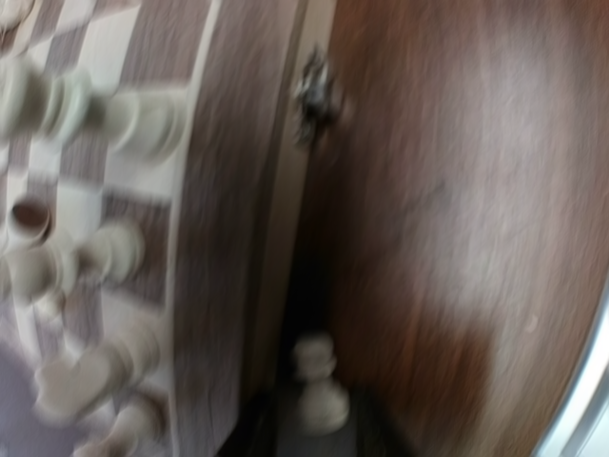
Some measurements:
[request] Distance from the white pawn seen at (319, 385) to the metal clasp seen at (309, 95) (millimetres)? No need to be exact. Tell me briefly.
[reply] Roughly 80 mm in a straight line.
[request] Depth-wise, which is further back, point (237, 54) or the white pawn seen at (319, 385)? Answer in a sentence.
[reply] The white pawn seen at (319, 385) is deeper.
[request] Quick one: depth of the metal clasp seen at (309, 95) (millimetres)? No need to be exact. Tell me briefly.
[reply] Roughly 70 mm from the viewpoint.
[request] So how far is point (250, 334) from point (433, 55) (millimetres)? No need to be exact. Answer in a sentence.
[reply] It comes to 89 mm.
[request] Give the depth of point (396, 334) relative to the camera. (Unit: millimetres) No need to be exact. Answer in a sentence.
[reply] It's roughly 87 mm from the lens.
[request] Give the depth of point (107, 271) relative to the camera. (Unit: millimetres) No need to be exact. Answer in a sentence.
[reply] Point (107, 271) sits about 70 mm away.
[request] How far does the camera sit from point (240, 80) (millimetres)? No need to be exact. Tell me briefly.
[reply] Roughly 66 mm from the viewpoint.
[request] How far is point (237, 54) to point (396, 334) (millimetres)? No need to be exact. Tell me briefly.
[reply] Around 85 mm.
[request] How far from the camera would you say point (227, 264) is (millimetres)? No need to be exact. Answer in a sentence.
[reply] The camera is 72 mm from point (227, 264).
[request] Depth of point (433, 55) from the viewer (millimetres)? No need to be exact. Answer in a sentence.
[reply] I'd say 75 mm.
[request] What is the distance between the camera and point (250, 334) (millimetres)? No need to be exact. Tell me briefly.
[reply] Approximately 76 mm.
